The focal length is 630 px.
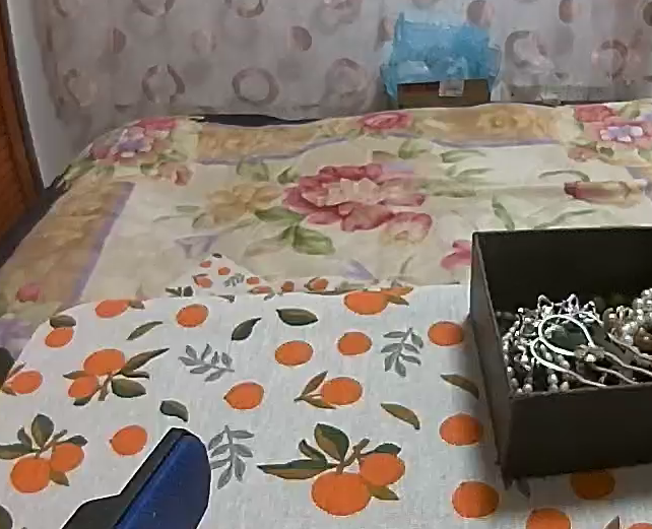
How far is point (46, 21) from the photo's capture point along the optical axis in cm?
196.4

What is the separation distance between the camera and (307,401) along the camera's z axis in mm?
320

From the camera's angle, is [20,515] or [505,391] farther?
[20,515]

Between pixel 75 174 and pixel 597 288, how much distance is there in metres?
1.189

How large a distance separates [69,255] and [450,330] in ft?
2.498

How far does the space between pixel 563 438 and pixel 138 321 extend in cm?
26.7

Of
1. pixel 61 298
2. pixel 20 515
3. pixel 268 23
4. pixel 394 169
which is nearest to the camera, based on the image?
pixel 20 515

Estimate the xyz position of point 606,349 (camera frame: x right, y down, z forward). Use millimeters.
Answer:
(141, 44, 293)

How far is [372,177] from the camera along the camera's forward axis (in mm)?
1210

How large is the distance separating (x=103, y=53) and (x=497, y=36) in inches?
54.39

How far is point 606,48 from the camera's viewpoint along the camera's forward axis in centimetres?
192.9

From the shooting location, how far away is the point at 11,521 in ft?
0.869

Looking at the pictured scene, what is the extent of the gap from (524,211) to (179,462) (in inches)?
39.64

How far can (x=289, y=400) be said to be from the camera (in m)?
0.322

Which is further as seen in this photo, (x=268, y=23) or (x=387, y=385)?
(x=268, y=23)

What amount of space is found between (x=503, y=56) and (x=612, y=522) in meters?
2.014

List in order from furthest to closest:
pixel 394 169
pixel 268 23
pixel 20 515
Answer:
pixel 268 23, pixel 394 169, pixel 20 515

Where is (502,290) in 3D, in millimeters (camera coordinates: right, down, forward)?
(100, 15, 345)

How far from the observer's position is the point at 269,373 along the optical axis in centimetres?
34.1

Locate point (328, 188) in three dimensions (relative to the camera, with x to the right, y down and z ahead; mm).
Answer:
(3, -144, 1184)

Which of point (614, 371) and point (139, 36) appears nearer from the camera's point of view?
point (614, 371)

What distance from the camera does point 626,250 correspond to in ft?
1.075

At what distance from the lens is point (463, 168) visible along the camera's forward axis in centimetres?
121.0
